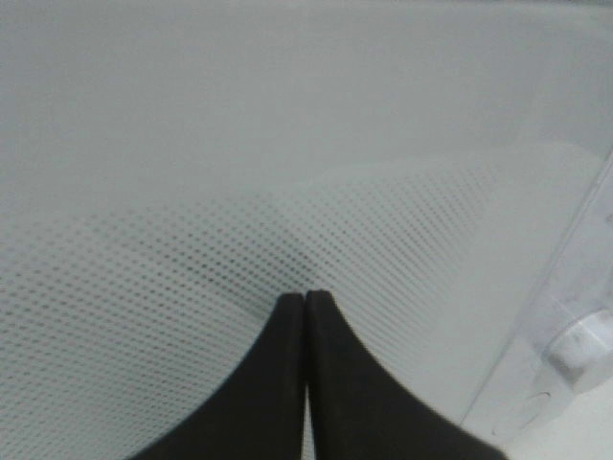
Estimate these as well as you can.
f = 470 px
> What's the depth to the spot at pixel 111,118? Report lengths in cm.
approximately 8.8 cm
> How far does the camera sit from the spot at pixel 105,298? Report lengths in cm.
approximately 10.5 cm
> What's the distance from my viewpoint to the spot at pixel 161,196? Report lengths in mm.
approximately 100 mm
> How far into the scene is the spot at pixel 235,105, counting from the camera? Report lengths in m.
approximately 0.097 m
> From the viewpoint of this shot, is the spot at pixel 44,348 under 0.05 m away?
no
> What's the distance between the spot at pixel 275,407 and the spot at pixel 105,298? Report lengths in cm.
approximately 5.3 cm
